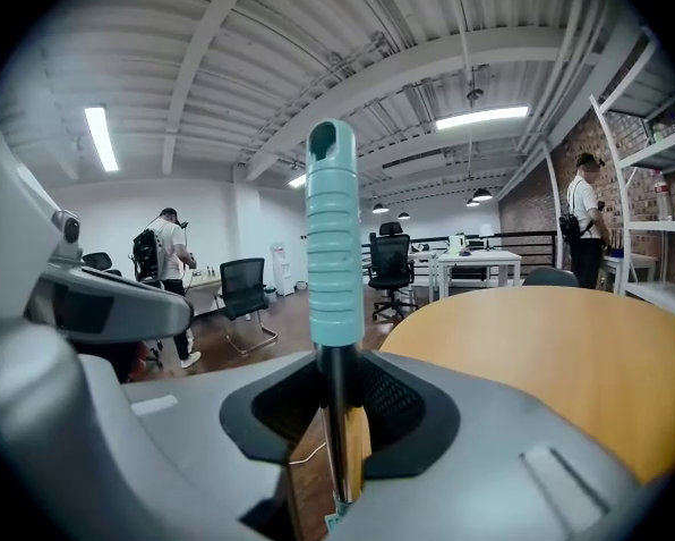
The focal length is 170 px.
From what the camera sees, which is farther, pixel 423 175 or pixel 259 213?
pixel 423 175

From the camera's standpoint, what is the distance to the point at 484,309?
0.405 meters

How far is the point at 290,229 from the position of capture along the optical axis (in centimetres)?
406.9

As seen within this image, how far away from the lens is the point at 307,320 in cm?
228.1

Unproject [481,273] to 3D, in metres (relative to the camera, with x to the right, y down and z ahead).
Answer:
(2.615, 0.069, 2.509)

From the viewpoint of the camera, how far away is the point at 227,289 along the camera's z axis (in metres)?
1.505

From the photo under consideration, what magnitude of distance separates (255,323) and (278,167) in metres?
3.197

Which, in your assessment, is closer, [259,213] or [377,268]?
[377,268]

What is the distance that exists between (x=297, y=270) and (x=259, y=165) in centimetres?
253.1

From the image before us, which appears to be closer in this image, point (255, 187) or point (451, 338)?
point (451, 338)

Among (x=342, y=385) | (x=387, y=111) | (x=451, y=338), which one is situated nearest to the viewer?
(x=342, y=385)

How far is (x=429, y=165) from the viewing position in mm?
3008

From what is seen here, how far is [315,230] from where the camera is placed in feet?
0.227

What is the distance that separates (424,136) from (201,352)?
15.204 feet

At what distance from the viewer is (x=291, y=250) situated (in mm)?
4115

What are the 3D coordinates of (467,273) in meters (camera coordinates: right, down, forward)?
(2.385, 0.068, 2.662)

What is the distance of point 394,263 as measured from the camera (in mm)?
2183

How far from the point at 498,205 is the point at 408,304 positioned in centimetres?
466.7

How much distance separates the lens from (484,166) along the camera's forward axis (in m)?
2.840

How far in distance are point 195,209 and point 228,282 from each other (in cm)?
210.9

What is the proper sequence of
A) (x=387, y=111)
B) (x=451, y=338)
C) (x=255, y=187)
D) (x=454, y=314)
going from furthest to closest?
(x=255, y=187)
(x=387, y=111)
(x=454, y=314)
(x=451, y=338)

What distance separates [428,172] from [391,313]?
387.6cm

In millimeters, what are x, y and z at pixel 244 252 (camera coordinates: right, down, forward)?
(-1811, -347, 3079)
